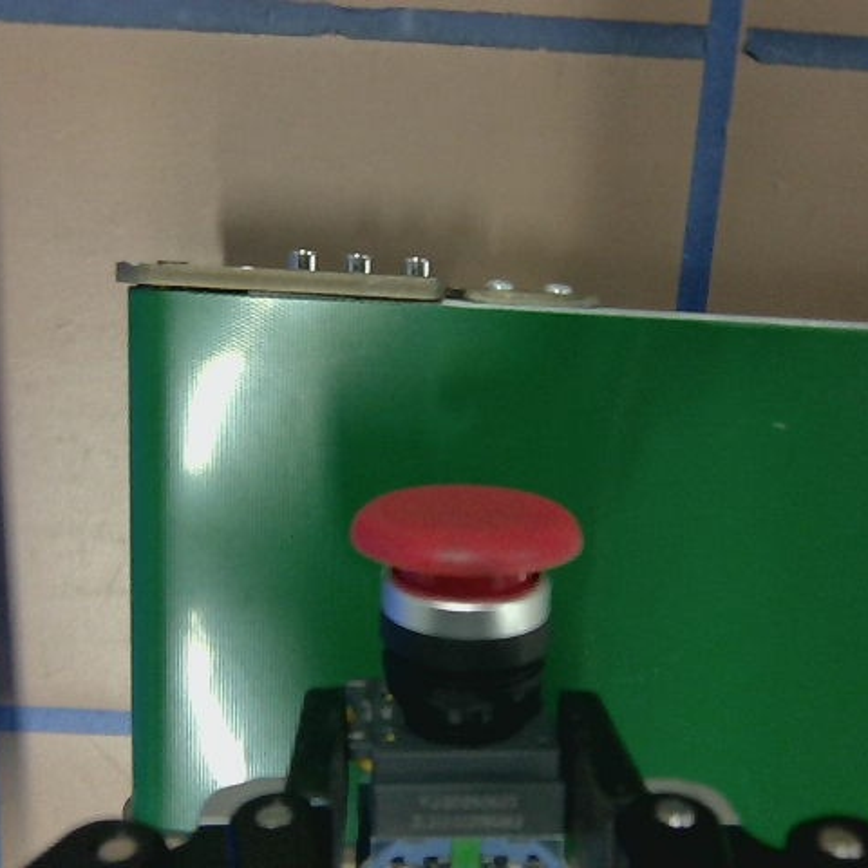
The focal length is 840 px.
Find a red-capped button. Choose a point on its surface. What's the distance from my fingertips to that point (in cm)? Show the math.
Where the fingertips would meet: at (463, 738), depth ~ 16.0 cm
Red-capped button: at (485, 534), depth ~ 13.0 cm
Forward = object depth - fingertip depth = 13.0 - 16.0 = -3.0 cm
Right of the fingertips ~ 0.1 cm
Down from the fingertips ~ -4.2 cm
Total distance = sqrt(forward**2 + right**2 + down**2) = sqrt((-3.0)**2 + 0.1**2 + (-4.2)**2) = 5.2 cm
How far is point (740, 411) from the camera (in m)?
0.21
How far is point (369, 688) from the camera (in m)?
0.15
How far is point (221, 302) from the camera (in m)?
0.21
